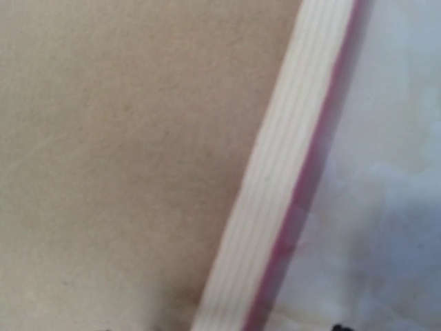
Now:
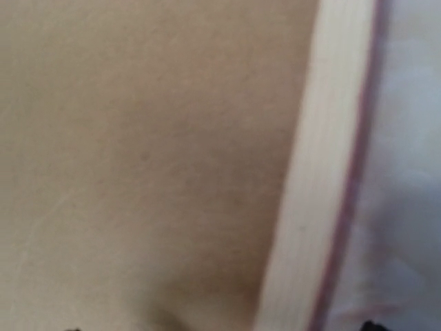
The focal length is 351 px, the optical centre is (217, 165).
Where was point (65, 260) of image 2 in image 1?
[10, 243]
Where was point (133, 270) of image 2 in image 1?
[69, 242]
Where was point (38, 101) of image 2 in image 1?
out of view
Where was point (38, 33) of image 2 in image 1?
out of view
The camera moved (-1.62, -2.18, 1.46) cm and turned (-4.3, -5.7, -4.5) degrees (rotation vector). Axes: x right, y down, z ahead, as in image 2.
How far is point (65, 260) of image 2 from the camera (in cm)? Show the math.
Same point in image 1: (10, 243)
Lens distortion: too large to triangulate
Depth by eye: about 13.4 cm
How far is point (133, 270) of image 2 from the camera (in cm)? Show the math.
Same point in image 1: (69, 242)
Lens distortion: too large to triangulate
Depth by eye: about 12.2 cm
